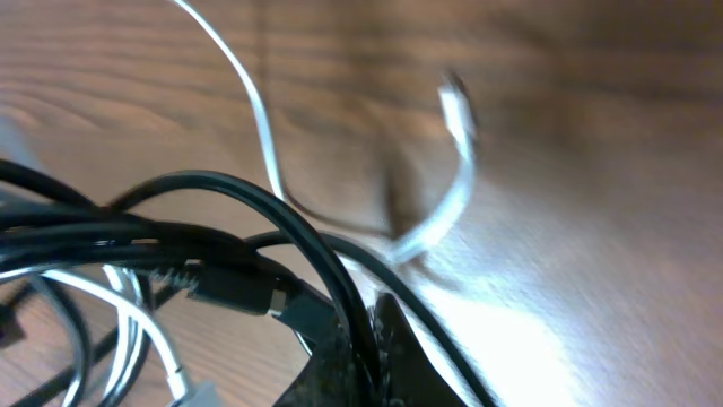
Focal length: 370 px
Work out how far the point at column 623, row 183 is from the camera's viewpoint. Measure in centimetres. 13.1 cm
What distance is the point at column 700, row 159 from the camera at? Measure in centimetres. 12.1 cm
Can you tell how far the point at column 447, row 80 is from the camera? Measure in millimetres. 152 mm
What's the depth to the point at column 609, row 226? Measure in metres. 0.134 m
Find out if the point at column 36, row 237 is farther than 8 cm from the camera yes
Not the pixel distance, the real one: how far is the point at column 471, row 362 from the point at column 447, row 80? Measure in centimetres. 12.4 cm
